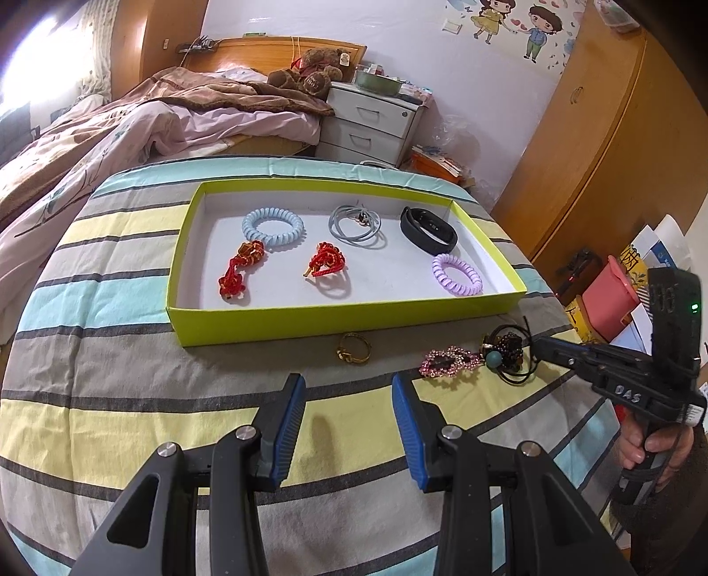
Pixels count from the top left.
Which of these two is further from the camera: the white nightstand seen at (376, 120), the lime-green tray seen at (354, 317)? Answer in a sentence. Of the white nightstand seen at (376, 120) and the lime-green tray seen at (354, 317), the more distant from the viewpoint is the white nightstand.
